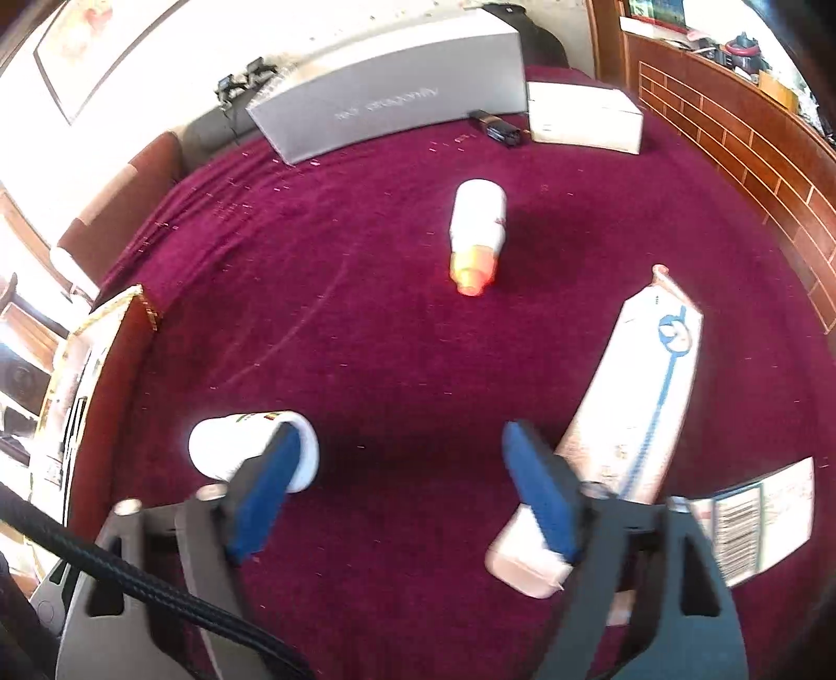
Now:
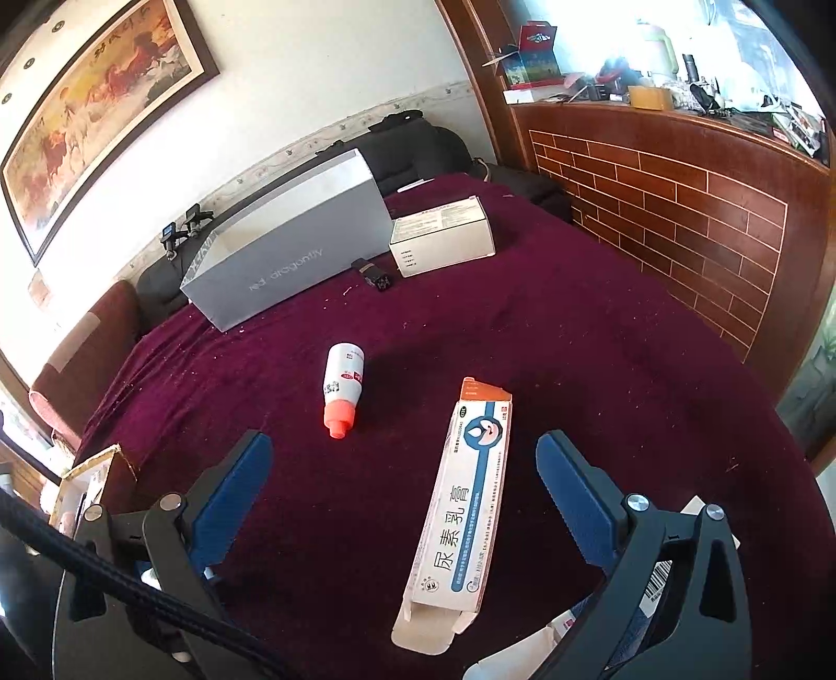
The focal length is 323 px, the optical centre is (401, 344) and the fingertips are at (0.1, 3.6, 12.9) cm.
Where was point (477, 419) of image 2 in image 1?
[669, 317]
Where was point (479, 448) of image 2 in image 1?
[670, 351]
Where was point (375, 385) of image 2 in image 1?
[511, 244]
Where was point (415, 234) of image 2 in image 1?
[557, 99]
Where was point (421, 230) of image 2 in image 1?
[564, 98]
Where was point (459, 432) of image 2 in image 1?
[652, 323]
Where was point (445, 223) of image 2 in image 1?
[592, 101]
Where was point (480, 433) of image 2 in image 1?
[671, 335]
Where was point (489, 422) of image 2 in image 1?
[681, 327]
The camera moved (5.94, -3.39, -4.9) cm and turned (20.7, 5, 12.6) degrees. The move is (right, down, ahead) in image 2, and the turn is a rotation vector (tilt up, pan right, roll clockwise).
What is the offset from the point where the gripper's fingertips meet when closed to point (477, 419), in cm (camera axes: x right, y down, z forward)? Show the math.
Same point in image 1: (669, 317)
Lens distortion: too large to triangulate
Depth: about 16.1 cm
Right of the camera: about 4.0 cm
Down from the camera: about 3.9 cm
Offset = (right, down, depth) - fingertips = (4.0, 3.9, 16.1) - (0.1, 3.6, 12.9) = (3.9, 0.3, 3.2) cm
Is that point where the fingertips would close? no
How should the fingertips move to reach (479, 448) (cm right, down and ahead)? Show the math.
Same point in image 1: (670, 351)
Lens distortion: too large to triangulate
Depth: about 14.9 cm
Right of the camera: about 3.8 cm
Down from the camera: about 5.1 cm
Offset = (right, down, depth) - fingertips = (3.8, 5.1, 14.9) - (0.1, 3.6, 12.9) = (3.7, 1.5, 2.0) cm
Is that point where the fingertips would close? no
